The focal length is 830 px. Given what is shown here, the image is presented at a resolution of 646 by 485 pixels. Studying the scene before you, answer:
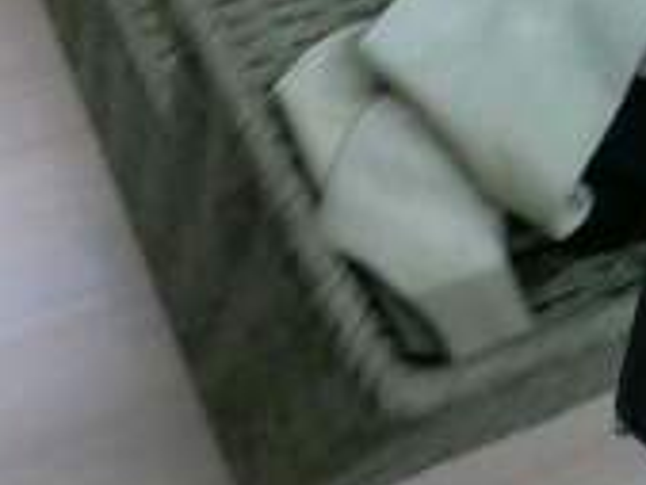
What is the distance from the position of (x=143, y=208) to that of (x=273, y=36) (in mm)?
94

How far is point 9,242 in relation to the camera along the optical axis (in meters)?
0.25

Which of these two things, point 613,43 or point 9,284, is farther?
point 613,43

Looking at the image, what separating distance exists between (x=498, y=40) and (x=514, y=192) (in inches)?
2.11

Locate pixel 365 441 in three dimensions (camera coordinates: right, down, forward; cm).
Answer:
(0.7, 3.4, 14.7)

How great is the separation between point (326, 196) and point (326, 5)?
89 millimetres

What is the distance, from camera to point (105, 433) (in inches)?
9.07

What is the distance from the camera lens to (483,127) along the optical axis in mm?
255

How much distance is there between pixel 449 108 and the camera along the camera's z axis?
0.849 feet

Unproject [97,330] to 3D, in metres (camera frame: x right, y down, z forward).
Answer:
(-0.068, 0.027, 0.242)

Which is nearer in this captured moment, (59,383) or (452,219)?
(59,383)

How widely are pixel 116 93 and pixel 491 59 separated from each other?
116 mm

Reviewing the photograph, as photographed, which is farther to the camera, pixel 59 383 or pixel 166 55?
pixel 59 383

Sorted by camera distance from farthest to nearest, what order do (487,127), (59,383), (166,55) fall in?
(487,127)
(59,383)
(166,55)

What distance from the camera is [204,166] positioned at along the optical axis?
0.17 metres

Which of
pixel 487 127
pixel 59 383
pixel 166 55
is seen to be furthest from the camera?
pixel 487 127

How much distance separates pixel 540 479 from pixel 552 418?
18mm

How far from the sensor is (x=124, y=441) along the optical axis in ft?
0.76

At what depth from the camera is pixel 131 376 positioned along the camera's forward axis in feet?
0.78

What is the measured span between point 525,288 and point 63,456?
15.2 cm

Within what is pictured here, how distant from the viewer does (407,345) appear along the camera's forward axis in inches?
10.00

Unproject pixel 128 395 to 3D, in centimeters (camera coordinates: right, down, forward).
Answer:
(-5.7, 4.5, 23.7)

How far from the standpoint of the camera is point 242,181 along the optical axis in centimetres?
15.5
